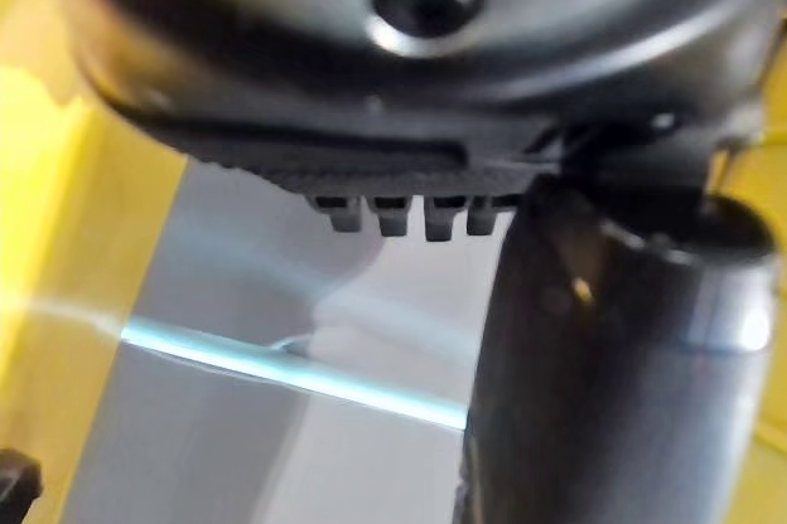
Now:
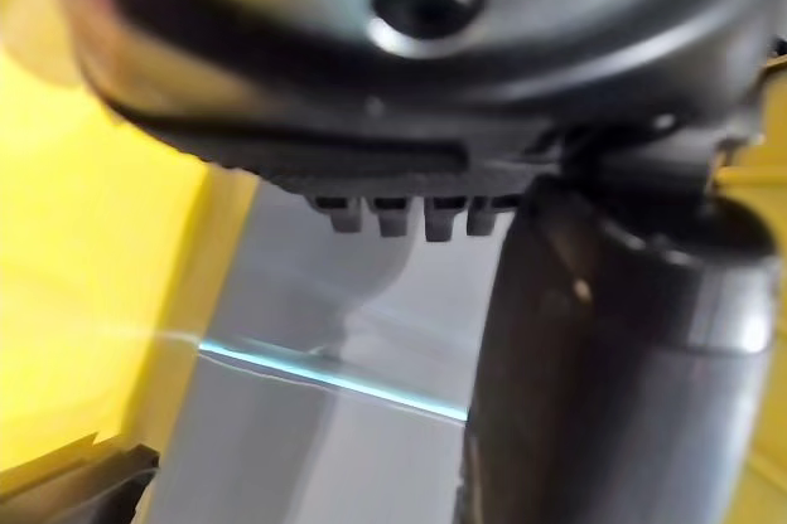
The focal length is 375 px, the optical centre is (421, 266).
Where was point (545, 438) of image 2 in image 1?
on the gripper
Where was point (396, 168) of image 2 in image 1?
on the gripper
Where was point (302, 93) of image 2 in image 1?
on the gripper
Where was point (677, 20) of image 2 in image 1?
moved
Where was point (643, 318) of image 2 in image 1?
on the gripper
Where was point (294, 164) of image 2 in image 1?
on the gripper
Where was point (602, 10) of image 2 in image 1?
moved
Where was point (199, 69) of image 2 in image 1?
moved
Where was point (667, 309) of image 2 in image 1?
on the gripper
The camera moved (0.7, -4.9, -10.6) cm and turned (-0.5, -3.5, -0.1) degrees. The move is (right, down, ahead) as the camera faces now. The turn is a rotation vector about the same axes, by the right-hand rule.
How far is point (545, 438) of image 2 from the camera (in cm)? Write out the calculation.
In image 1: it moves with the camera, so can't triangulate
Depth ≈ 5.4 cm
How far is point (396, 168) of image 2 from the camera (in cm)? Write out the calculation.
In image 1: it moves with the camera, so can't triangulate
Depth ≈ 6.3 cm
